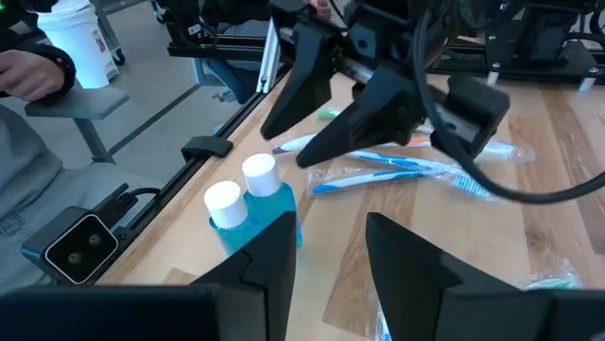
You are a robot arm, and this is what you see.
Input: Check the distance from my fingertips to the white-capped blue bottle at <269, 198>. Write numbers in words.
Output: four inches
